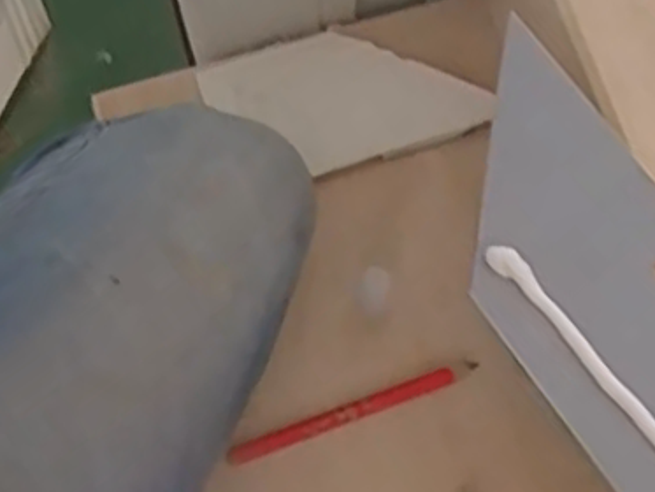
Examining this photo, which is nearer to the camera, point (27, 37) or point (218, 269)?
point (218, 269)

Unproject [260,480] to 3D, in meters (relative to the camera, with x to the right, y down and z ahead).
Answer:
(-0.040, 0.137, 0.598)

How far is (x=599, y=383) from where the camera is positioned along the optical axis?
1.434ft

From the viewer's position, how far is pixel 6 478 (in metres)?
0.420

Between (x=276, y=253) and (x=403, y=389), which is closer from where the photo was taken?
(x=276, y=253)

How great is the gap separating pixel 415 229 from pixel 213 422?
199 millimetres

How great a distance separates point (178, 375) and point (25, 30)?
2.325 ft

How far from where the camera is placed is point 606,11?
0.490 metres

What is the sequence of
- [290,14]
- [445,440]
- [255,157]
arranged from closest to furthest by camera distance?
[255,157] → [445,440] → [290,14]

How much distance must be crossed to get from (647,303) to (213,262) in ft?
0.657

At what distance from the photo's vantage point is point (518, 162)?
0.459 meters

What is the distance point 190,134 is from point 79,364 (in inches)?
5.36

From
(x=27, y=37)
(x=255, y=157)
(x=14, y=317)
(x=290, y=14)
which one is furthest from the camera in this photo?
(x=27, y=37)

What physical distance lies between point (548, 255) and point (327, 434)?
21.6cm

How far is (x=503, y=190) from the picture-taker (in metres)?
0.453

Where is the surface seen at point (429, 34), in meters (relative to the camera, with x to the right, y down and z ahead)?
(0.069, -0.144, 0.679)

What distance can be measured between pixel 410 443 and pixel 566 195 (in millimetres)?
213

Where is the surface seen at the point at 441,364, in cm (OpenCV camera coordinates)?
(6.9, 7.2, 62.0)

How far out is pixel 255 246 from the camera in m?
0.505

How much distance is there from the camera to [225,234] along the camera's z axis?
1.618 ft

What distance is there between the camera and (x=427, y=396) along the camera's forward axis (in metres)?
0.613

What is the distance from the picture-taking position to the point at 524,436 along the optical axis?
61.3 cm
